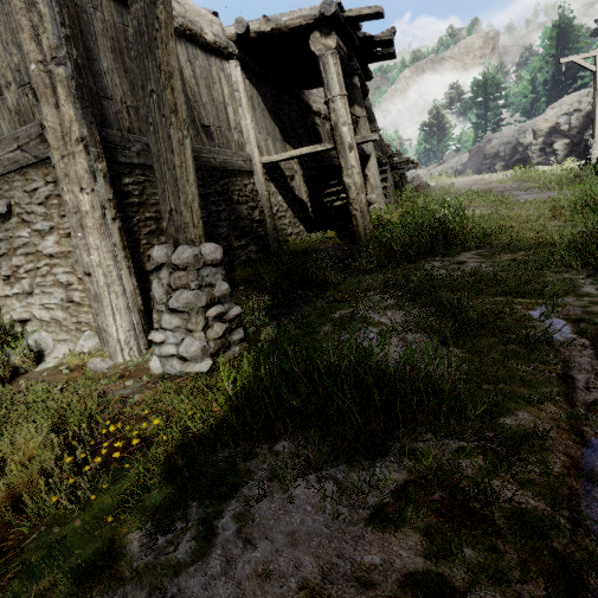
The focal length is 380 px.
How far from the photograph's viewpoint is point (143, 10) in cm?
321

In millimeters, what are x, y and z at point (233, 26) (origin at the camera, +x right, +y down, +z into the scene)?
(-1476, -6049, 8112)

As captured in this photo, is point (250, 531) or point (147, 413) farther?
point (147, 413)

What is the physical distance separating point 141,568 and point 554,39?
182 ft

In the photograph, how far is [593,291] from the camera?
3948 mm

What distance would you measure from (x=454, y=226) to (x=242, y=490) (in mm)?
5965

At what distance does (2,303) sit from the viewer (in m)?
4.93

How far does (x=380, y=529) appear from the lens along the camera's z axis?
172cm

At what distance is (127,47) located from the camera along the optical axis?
5245mm

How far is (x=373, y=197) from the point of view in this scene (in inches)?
386

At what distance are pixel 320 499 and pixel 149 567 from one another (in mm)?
830

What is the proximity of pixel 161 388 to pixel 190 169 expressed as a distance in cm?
211

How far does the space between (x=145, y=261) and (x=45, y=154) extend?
1.67m

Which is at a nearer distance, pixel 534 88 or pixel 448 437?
pixel 448 437

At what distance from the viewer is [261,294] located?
576 cm

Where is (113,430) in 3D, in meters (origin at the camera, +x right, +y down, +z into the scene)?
(-1.37, 0.96, 2.69)

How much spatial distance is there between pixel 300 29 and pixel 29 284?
722 centimetres

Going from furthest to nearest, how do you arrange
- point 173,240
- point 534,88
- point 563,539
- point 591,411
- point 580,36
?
1. point 534,88
2. point 580,36
3. point 173,240
4. point 591,411
5. point 563,539

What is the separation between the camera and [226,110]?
779 cm

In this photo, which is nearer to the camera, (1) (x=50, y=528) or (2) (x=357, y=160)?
(1) (x=50, y=528)

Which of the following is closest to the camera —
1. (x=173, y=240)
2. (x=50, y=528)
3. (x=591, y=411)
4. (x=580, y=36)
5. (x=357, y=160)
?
(x=50, y=528)

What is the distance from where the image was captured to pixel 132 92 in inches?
205

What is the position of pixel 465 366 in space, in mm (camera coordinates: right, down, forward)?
(1168, 473, 2827)
